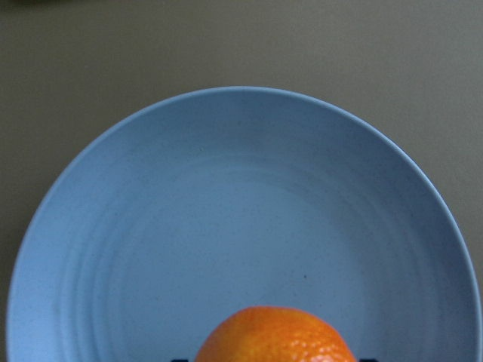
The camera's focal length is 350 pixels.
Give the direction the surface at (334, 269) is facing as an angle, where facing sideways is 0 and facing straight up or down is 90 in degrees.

About 90°

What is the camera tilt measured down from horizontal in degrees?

About 82°

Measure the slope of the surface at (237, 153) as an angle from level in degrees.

About 20°

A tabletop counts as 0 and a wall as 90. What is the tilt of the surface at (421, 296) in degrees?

About 24°

